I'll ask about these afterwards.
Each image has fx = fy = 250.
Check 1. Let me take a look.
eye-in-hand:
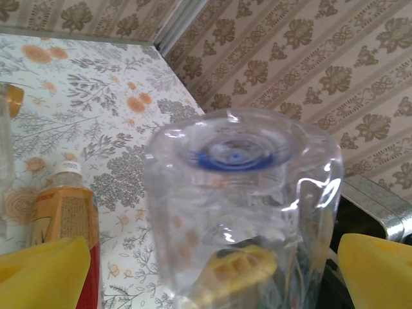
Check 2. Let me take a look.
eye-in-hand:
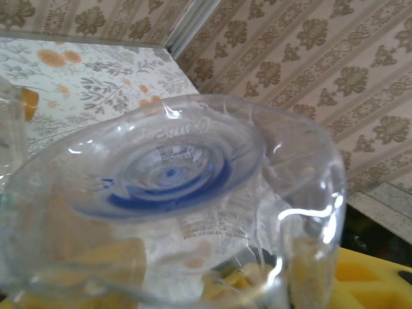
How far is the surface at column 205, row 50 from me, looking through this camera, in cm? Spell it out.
Seventy-two centimetres.
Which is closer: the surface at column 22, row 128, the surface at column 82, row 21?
The surface at column 22, row 128.
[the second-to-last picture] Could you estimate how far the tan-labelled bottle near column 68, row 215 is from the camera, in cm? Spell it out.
Twenty-five centimetres.
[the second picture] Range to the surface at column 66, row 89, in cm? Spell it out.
Forty centimetres.
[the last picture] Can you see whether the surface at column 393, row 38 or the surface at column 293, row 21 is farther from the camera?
The surface at column 293, row 21.
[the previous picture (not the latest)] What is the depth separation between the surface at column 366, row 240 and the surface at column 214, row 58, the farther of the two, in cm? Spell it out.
Sixty-two centimetres.
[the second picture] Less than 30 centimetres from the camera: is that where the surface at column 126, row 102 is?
No.
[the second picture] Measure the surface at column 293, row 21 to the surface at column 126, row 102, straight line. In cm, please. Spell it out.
Forty-three centimetres.
